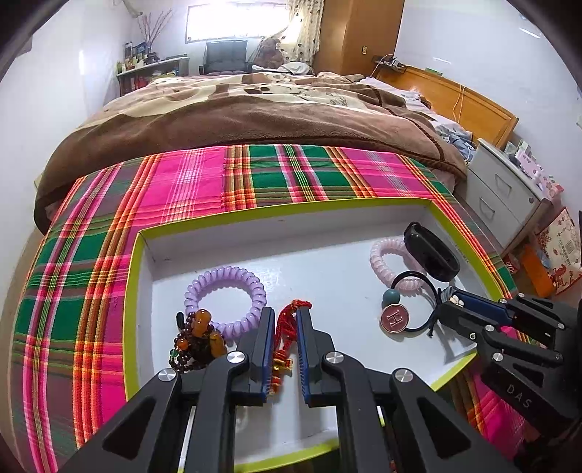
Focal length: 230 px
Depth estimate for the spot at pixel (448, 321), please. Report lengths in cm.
roughly 13 cm
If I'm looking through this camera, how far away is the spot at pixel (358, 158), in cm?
roughly 32 cm
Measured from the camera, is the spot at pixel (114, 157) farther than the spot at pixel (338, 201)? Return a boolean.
true
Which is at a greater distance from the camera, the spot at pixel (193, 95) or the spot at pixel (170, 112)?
the spot at pixel (193, 95)
